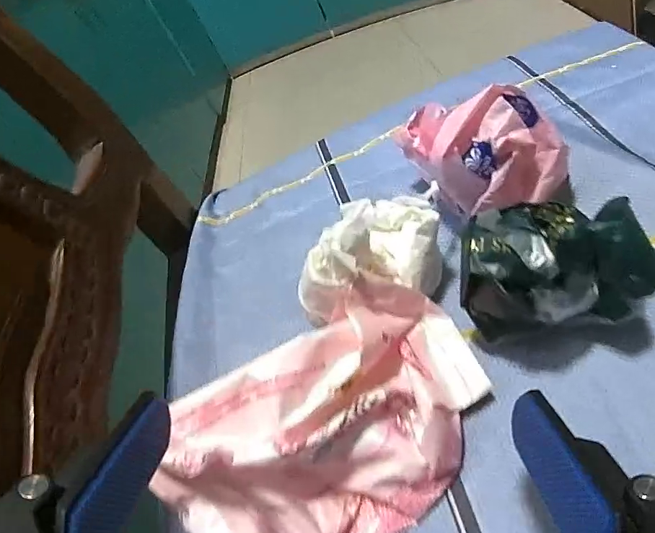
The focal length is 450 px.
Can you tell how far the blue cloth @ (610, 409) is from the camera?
0.146 metres

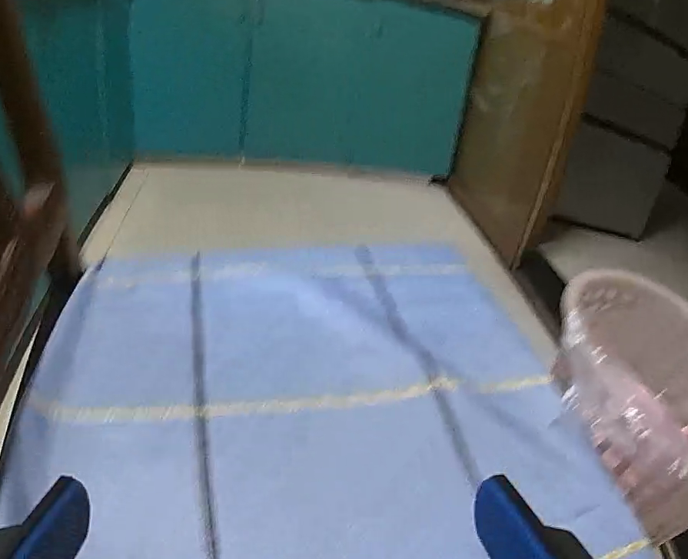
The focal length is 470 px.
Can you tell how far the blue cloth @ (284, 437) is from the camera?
0.305 metres

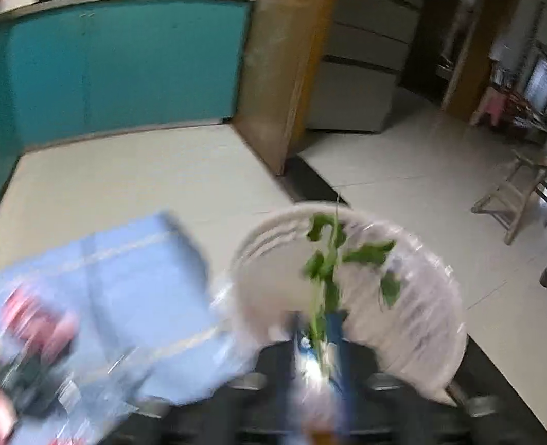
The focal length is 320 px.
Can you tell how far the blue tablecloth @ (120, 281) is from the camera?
0.351 metres

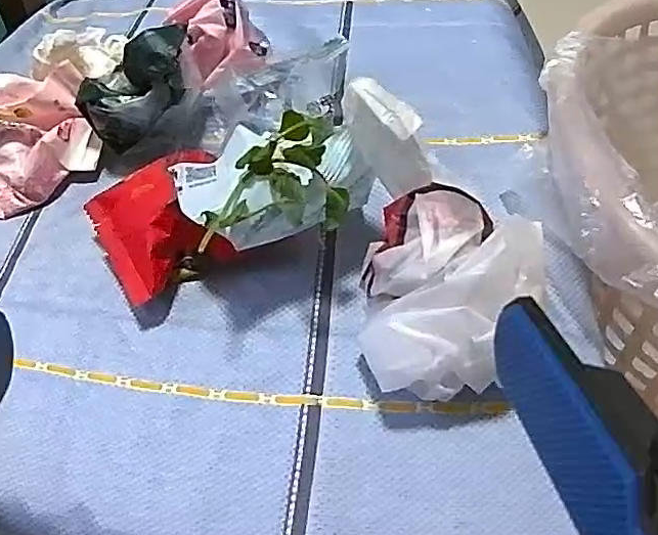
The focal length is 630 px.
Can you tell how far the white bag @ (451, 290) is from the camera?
0.226 metres

